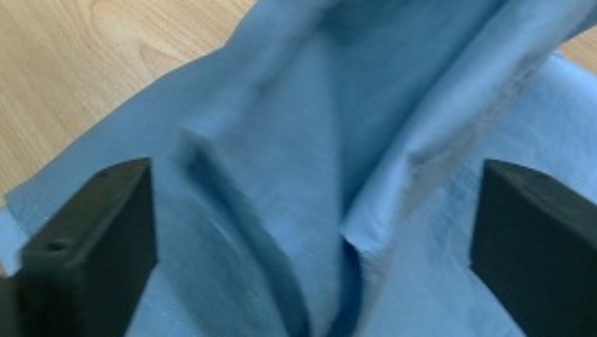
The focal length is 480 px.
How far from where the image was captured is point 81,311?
2.53 inches

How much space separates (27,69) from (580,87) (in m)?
0.261

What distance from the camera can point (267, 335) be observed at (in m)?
0.158

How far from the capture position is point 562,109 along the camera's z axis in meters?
0.224

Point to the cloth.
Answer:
(380, 114)

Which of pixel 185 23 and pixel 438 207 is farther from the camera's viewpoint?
pixel 185 23

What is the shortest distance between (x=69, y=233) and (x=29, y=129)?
0.167 meters

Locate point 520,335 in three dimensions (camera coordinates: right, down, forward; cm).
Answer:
(8.1, 6.1, 18.2)

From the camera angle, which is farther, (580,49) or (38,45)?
(580,49)

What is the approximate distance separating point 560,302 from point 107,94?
0.203 m

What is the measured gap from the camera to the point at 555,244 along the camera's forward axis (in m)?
0.077

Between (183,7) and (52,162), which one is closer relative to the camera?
(52,162)

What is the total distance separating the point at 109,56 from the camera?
0.761 feet

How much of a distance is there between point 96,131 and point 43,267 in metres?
0.152

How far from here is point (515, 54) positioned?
0.128 metres

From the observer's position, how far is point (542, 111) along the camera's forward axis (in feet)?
0.732

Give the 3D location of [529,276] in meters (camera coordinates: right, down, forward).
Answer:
(0.039, 0.018, 0.084)

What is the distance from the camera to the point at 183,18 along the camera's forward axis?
0.810 ft
